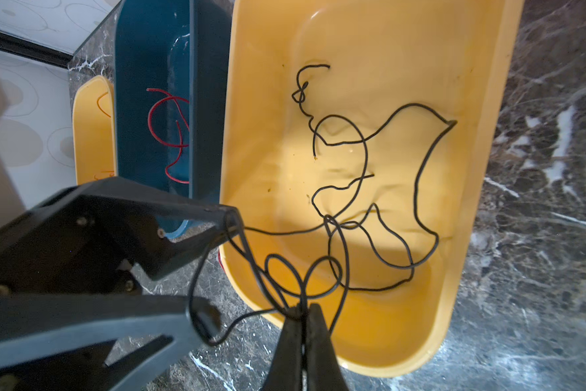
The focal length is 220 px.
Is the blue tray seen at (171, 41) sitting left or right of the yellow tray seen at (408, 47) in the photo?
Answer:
Left
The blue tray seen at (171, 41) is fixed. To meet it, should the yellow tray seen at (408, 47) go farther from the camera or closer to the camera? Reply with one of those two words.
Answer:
Farther
